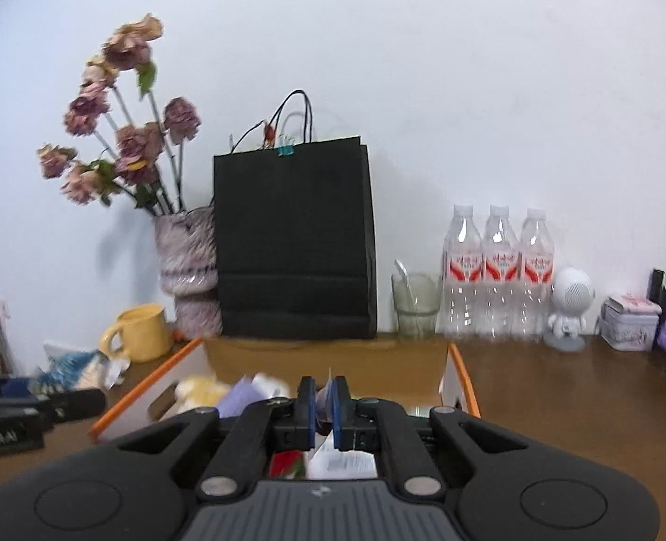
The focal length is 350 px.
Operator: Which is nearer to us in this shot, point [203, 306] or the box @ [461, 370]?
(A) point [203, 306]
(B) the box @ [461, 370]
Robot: B
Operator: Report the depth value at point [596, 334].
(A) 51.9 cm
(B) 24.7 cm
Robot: A
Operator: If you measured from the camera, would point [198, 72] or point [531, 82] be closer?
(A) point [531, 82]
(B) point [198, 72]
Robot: A
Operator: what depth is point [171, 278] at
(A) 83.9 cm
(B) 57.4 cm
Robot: B
